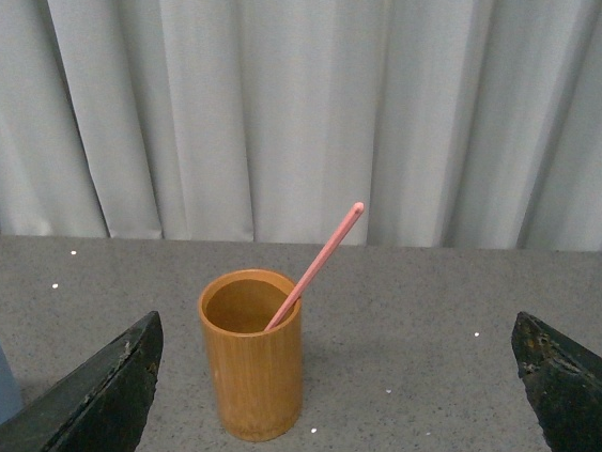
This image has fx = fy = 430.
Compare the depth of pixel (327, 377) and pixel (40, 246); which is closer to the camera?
pixel (327, 377)

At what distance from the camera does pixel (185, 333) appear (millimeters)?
477

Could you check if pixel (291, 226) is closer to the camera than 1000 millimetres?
yes

